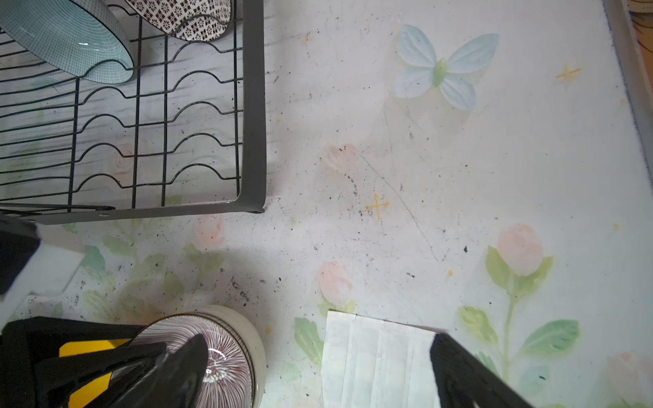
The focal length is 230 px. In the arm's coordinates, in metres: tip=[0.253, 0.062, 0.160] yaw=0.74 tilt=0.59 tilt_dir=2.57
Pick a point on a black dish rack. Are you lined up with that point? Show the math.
Black dish rack: pixel (150, 146)
Going straight down, the gripper lands at: (341, 282)
Error right in the picture ≈ -0.241 m
Error up in the picture ≈ 0.154 m
Picture right, in the arm's axes = (cos(yaw), sin(yaw)) = (cos(0.74), sin(0.74)) = (0.738, 0.674)
Picture up, in the arm's axes = (-sin(yaw), cos(yaw)) = (-0.674, 0.738)
Move = error right · picture right + error up · picture up = -0.241 · (0.738, 0.674) + 0.154 · (-0.674, 0.738) = (-0.282, -0.049) m
New position = tip + move = (0.253, 0.062) + (-0.282, -0.049) = (-0.029, 0.013) m
Length of the move = √((-0.282)² + (-0.049)²) = 0.286 m
Lined up (within 0.02 m)? 0.286 ≥ 0.02, so no
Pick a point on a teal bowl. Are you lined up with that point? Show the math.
Teal bowl: pixel (71, 31)
Going straight down, the gripper lands at: (341, 282)
Error right in the picture ≈ -0.307 m
Error up in the picture ≈ 0.269 m
Picture right, in the arm's axes = (cos(yaw), sin(yaw)) = (cos(0.74), sin(0.74)) = (0.738, 0.674)
Picture up, in the arm's axes = (-sin(yaw), cos(yaw)) = (-0.674, 0.738)
Move = error right · picture right + error up · picture up = -0.307 · (0.738, 0.674) + 0.269 · (-0.674, 0.738) = (-0.408, -0.008) m
New position = tip + move = (0.253, 0.062) + (-0.408, -0.008) = (-0.155, 0.054) m
Length of the move = √((-0.408)² + (-0.008)²) = 0.408 m
Lined up (within 0.02 m)? 0.408 ≥ 0.02, so no
